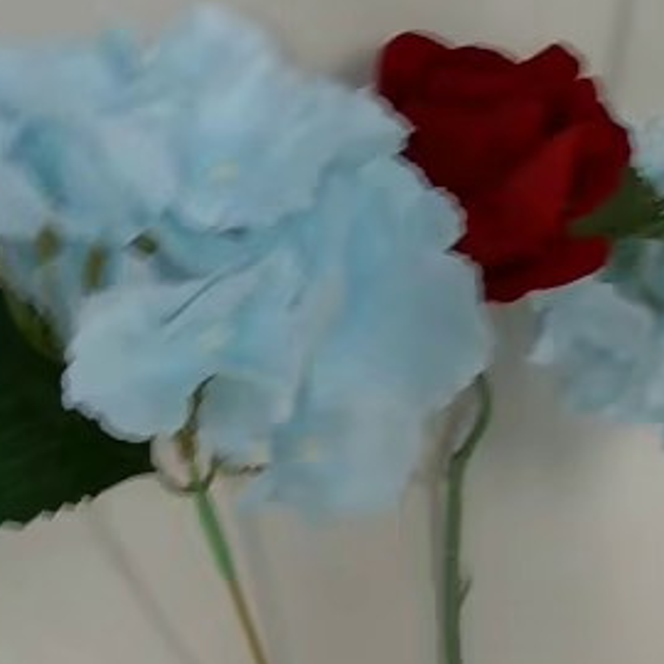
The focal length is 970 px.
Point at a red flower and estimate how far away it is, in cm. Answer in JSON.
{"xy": [507, 153], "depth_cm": 26.5}
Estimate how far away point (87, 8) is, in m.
0.27
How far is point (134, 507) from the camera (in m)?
0.32
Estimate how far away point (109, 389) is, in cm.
17.6
